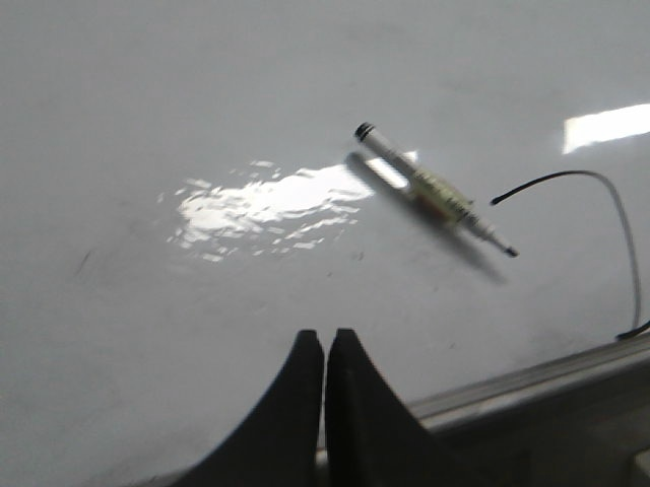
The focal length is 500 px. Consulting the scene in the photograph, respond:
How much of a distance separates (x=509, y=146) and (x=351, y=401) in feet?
1.13

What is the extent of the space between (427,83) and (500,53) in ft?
0.29

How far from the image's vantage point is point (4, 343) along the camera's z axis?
0.24m

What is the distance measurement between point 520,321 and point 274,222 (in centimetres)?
16.6

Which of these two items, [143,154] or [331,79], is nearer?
[143,154]

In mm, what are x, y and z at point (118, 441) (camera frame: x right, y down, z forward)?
(-97, 103, 237)

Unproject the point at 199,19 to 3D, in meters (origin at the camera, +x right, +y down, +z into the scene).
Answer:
(-0.093, -0.151, 0.374)

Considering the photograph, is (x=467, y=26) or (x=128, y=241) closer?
(x=128, y=241)

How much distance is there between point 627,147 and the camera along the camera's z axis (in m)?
0.42

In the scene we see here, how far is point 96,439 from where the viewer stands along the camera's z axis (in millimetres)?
236

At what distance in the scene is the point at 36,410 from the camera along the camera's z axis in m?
0.23

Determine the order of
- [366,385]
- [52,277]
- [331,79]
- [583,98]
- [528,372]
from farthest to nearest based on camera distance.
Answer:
[583,98] > [331,79] > [528,372] > [52,277] > [366,385]

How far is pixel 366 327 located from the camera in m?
0.29

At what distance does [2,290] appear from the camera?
0.842 feet

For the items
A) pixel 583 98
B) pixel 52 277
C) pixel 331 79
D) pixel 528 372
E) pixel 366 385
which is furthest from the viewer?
pixel 583 98

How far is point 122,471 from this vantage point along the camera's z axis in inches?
9.16

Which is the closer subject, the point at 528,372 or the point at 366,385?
the point at 366,385

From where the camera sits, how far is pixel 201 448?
24.4 centimetres

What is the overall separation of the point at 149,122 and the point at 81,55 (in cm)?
6.8

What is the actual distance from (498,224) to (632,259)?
0.338ft

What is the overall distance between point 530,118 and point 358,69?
5.74 inches

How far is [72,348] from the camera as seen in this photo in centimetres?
25.1

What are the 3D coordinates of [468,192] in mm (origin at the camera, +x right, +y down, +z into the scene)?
(102, -22, 356)
